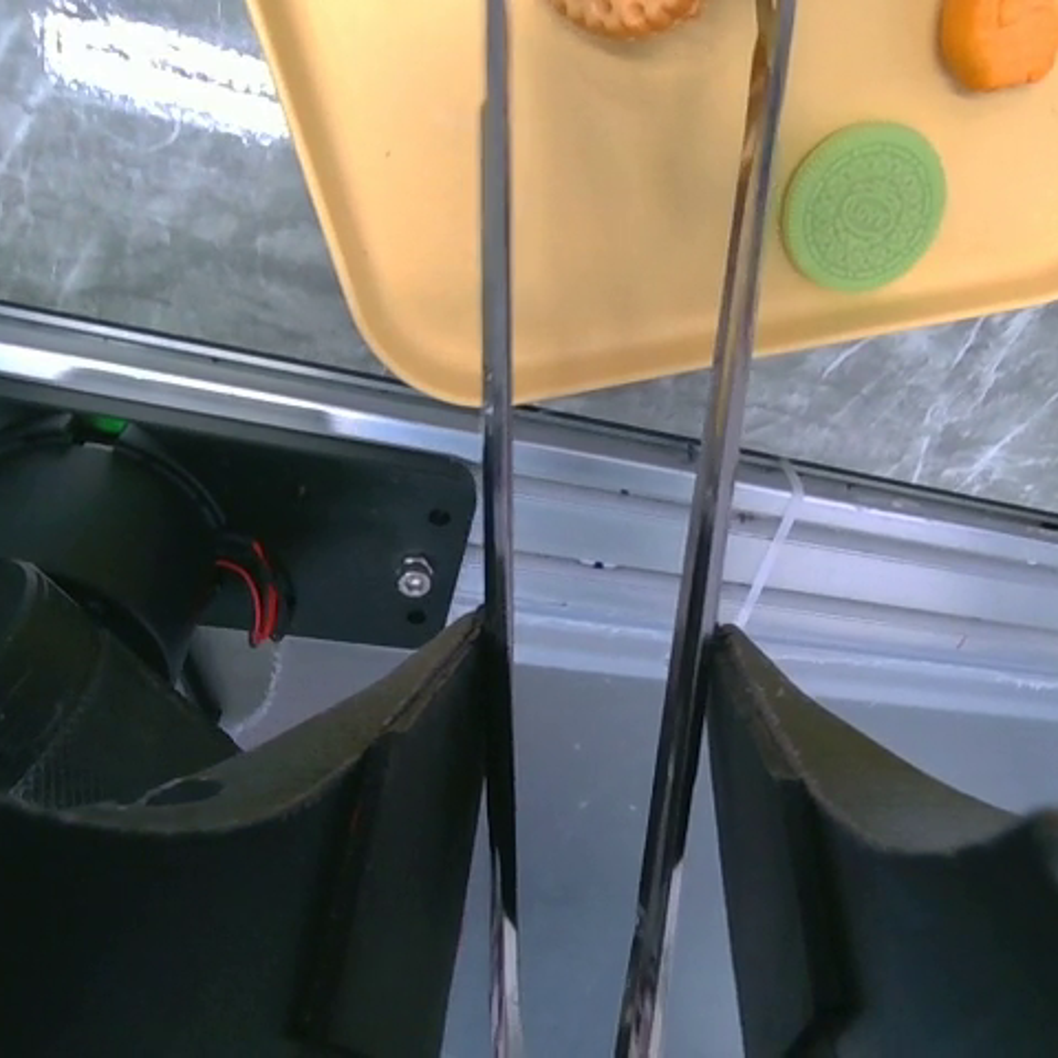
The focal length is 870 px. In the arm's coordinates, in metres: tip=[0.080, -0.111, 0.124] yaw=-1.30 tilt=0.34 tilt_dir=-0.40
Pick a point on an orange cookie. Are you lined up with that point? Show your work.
Orange cookie: at (995, 42)
Where the gripper would land: (532, 366)
Error right in the image ≈ 0.111 m
Error up in the image ≈ 0.080 m
Image right, in the arm's axes = (cos(yaw), sin(yaw)) = (cos(-1.30), sin(-1.30)) = (0.267, -0.964)
Image up, in the arm's axes = (-sin(yaw), cos(yaw)) = (0.964, 0.267)
Move = error right × image right + error up × image up = 0.111 × (0.267, -0.964) + 0.080 × (0.964, 0.267) = (0.107, -0.086) m
Goal = tip + move = (0.080, -0.111) + (0.107, -0.086) = (0.187, -0.197) m
Distance to move = √(0.107² + (-0.086)²) = 0.137 m
Lined up (within 0.02 m)? 0.137 ≥ 0.02, so no
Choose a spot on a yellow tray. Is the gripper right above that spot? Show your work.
Yellow tray: at (627, 137)
Where the gripper would land: (532, 366)
Error right in the image ≈ 0.026 m
Error up in the image ≈ 0.058 m
Image right, in the arm's axes = (cos(yaw), sin(yaw)) = (cos(-1.30), sin(-1.30)) = (0.267, -0.964)
Image up, in the arm's axes = (-sin(yaw), cos(yaw)) = (0.964, 0.267)
Move = error right × image right + error up × image up = 0.026 × (0.267, -0.964) + 0.058 × (0.964, 0.267) = (0.063, -0.010) m
Goal = tip + move = (0.080, -0.111) + (0.063, -0.010) = (0.143, -0.121) m
Distance to move = √(0.063² + (-0.010)²) = 0.064 m
Lined up (within 0.02 m)? 0.064 ≥ 0.02, so no
